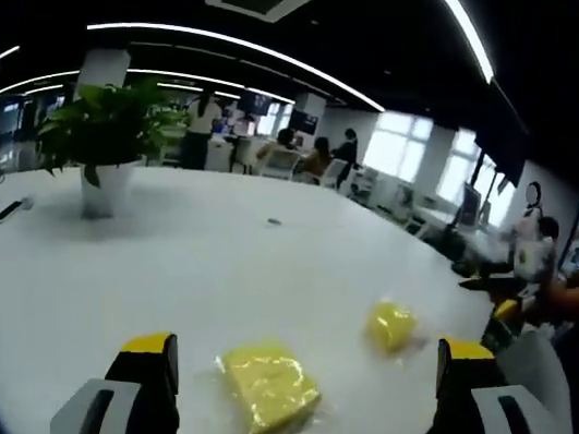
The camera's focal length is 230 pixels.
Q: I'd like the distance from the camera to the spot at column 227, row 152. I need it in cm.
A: 306 centimetres.
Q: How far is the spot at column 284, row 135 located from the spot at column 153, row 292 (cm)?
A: 257 centimetres.
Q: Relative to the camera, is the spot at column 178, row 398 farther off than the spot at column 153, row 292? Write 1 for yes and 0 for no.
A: 0
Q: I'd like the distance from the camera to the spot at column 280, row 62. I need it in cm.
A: 419 centimetres.
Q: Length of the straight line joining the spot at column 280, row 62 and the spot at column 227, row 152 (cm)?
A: 276 centimetres.
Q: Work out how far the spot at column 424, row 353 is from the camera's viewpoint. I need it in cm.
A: 29 centimetres.
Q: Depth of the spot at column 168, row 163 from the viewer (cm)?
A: 272 centimetres.
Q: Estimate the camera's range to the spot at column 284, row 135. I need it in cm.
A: 262 centimetres.
